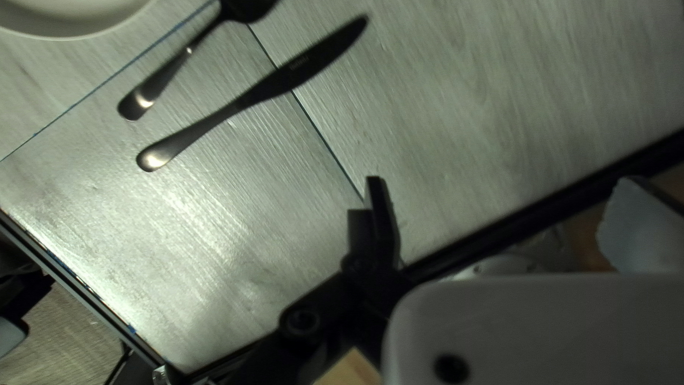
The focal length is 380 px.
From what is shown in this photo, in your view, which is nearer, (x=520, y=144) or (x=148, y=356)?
(x=520, y=144)

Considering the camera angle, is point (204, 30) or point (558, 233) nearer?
point (204, 30)

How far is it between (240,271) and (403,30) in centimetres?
28.6

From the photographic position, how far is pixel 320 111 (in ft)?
1.117

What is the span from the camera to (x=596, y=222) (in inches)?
15.32

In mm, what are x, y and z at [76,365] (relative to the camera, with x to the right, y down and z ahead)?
(-1115, 757, 1638)

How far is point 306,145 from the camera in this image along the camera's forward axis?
354 mm

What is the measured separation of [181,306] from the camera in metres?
0.430

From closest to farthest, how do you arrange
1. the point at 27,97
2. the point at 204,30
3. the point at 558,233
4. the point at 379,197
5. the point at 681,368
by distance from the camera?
1. the point at 681,368
2. the point at 379,197
3. the point at 204,30
4. the point at 27,97
5. the point at 558,233

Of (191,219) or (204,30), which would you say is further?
(191,219)

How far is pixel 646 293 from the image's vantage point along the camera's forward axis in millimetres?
79

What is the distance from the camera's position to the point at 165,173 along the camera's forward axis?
1.194 ft

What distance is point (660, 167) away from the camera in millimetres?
350

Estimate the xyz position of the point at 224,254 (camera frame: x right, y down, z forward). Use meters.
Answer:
(-0.118, 0.068, 0.402)

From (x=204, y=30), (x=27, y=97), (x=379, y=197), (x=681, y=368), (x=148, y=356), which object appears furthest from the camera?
(x=148, y=356)

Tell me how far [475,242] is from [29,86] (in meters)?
0.435

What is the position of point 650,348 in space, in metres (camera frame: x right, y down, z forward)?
(0.056, 0.028, 0.068)

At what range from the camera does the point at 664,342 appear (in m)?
0.069

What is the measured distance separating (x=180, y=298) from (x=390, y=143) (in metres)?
0.287

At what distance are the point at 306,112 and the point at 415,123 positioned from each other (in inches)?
3.87

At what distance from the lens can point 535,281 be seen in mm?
82

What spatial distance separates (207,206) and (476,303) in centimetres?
33.9
